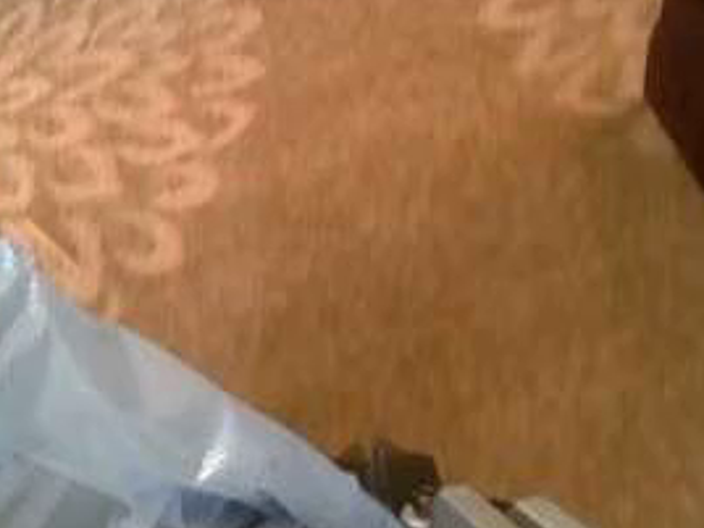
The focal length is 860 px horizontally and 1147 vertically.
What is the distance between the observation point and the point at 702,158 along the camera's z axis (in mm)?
475

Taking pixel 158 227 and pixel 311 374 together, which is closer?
pixel 311 374

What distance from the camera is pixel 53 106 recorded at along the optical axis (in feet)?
1.961

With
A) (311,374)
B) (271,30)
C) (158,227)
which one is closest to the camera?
(311,374)

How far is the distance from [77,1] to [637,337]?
46.6cm

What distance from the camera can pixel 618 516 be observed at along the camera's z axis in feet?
1.292

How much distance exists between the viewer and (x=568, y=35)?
56.8 centimetres

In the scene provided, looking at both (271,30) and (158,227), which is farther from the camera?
(271,30)

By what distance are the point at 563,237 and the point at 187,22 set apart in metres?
0.313

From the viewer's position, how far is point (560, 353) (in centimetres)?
44.3

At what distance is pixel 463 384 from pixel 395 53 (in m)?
0.214

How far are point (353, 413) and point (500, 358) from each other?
7.9cm

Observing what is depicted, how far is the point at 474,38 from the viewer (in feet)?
1.911

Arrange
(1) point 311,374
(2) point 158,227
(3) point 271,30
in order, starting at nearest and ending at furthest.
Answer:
(1) point 311,374, (2) point 158,227, (3) point 271,30

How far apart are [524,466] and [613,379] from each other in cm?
5.9

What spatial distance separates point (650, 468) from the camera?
0.404 m

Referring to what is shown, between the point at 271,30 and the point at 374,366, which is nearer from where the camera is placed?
the point at 374,366

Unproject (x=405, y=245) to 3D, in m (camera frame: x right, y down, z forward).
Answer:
(0.030, -0.009, 0.495)

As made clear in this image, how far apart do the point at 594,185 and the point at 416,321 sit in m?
0.124

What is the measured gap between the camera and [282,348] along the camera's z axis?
1.525 ft

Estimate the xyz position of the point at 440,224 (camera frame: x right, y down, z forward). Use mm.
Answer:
(50, -18, 499)

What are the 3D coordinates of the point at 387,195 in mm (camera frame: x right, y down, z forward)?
(21, -32, 517)

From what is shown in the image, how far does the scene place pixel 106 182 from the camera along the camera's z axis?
550 millimetres
